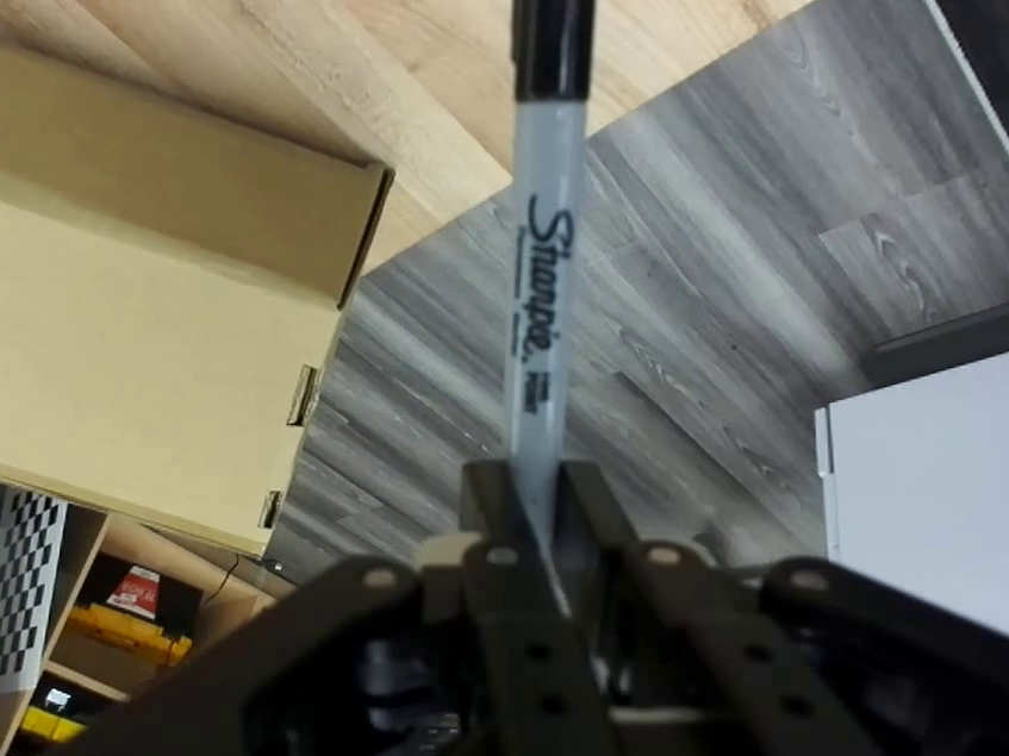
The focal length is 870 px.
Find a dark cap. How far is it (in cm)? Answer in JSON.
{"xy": [548, 45], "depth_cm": 13.6}
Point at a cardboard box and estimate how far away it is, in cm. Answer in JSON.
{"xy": [24, 266], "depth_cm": 35.5}
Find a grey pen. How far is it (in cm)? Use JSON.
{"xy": [543, 299], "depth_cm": 14.8}
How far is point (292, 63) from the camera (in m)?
0.348
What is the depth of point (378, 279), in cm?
178.2
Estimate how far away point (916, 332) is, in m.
1.501
